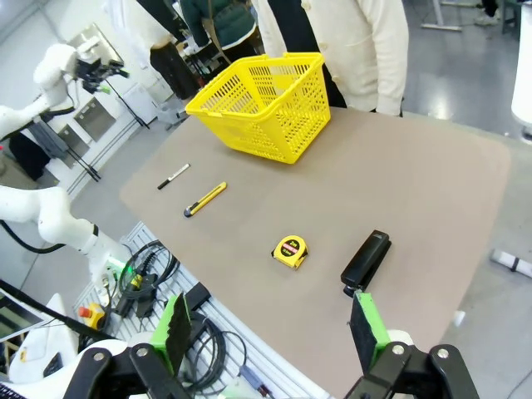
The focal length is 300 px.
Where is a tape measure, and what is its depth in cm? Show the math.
Pixel: (291, 253)
Endpoints: (283, 262), (300, 237)
Apparent size = √((300 − 283)² + (262 − 237)²) = 30 px
Real size ≈ 6.0 cm
Depth = focal length × real size / apparent size = 300 × 6.0 / 30 = 60.0 cm
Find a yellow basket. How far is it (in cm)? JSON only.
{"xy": [270, 116], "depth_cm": 60.0}
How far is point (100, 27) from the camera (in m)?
3.327
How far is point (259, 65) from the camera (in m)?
0.824
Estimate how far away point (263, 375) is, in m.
0.601
